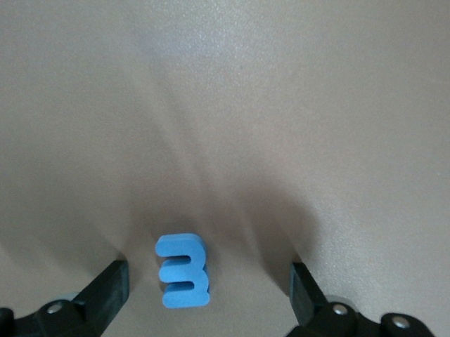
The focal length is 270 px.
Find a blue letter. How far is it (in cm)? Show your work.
Position in the image: (183, 271)
Edge pixels: (179, 234), (186, 306)
Span in the image = sqrt((186 - 179)**2 + (306 - 234)**2) = 72 px
Physical span ~ 3.7 cm
Depth = focal length * physical span / span in the image = 270 * 3.7 / 72 = 13.9 cm
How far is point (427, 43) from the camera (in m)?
0.126
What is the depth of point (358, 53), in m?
0.126
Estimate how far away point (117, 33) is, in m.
0.125
